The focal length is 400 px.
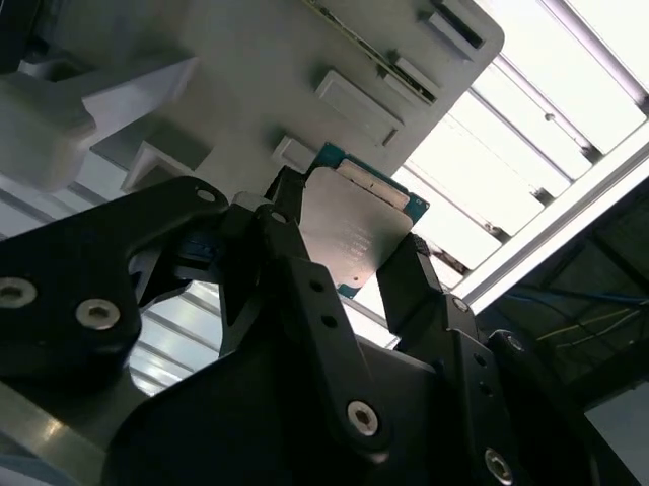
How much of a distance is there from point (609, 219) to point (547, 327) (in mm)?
426

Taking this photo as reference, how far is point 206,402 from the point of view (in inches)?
2.50

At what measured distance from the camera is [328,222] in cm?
14.9

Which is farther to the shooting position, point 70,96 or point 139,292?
point 70,96

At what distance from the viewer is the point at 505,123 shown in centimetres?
26.0

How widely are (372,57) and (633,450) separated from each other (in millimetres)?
1319

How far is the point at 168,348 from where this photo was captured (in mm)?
372

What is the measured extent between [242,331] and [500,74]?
0.233 meters

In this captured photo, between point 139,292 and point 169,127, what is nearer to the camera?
point 139,292

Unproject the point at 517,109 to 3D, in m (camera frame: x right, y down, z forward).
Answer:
(0.125, -0.084, 0.256)

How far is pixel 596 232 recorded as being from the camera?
3.856ft

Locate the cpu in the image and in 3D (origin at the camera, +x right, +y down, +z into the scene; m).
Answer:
(355,232), at (0.012, -0.003, 0.152)

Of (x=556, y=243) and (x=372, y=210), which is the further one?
(x=556, y=243)

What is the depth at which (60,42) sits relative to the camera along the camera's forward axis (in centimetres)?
23.5

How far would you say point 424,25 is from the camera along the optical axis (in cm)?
22.5

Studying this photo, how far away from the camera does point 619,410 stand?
3.584 feet

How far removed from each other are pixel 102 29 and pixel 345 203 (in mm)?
195

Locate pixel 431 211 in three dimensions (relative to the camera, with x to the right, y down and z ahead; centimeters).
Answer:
(7.9, -2.1, 29.3)
